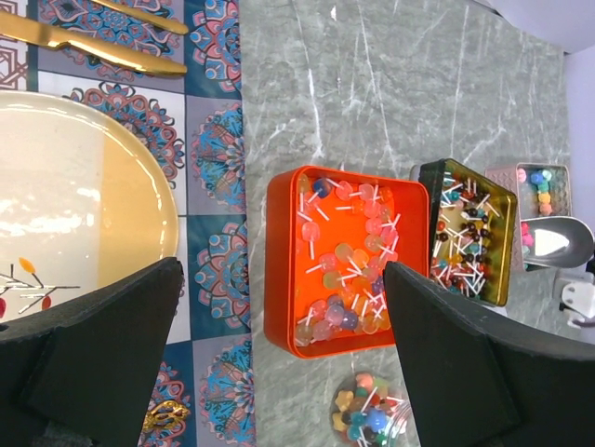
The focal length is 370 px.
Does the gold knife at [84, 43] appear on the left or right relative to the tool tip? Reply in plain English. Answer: The gold knife at [84, 43] is positioned to the gripper's left.
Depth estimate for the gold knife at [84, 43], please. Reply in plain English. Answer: The gold knife at [84, 43] lies at roughly 30.0 cm from the camera.
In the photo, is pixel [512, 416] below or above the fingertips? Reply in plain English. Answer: In the photo, pixel [512, 416] is below the fingertips.
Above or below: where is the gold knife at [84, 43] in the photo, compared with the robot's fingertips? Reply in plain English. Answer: The gold knife at [84, 43] appears above the robot's fingertips in the photo.
